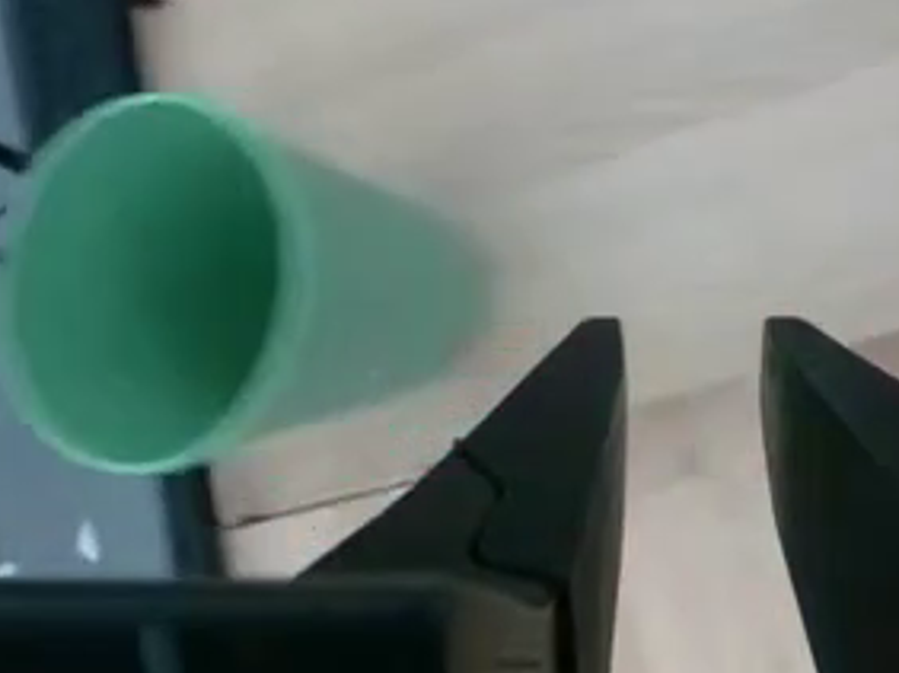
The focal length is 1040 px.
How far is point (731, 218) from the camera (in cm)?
31.1
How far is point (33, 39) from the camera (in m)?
0.898
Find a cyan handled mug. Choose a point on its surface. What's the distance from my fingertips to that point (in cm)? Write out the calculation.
Where the fingertips would meet: at (697, 371), depth ≈ 11.0 cm
Cyan handled mug: at (234, 295), depth ≈ 29.6 cm
Forward = object depth - fingertip depth = 29.6 - 11.0 = 18.6 cm
Right of the fingertips ≈ -11.6 cm
Down from the fingertips ≈ 1.1 cm
Total distance = √(forward² + right² + down²) = √(18.6² + (-11.6)² + 1.1²) = 21.9 cm
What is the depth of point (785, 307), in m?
0.303
